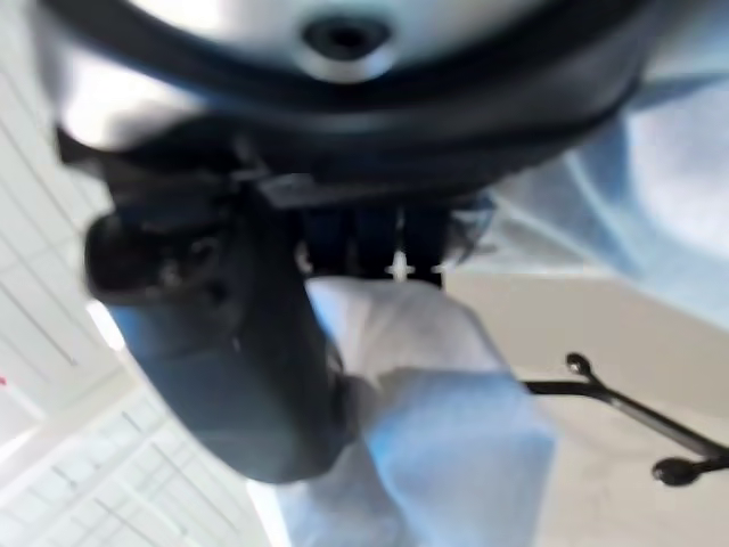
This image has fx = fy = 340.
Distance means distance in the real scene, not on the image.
* **the spot at (615, 83) distance from the spot at (477, 206):** 4.8cm
* **the spot at (410, 393) range from camera:** 8.8cm
* **nearer item, the spot at (477, 206) vs the spot at (144, 68):** the spot at (144, 68)
* **the spot at (597, 171) range from camera:** 7.3cm
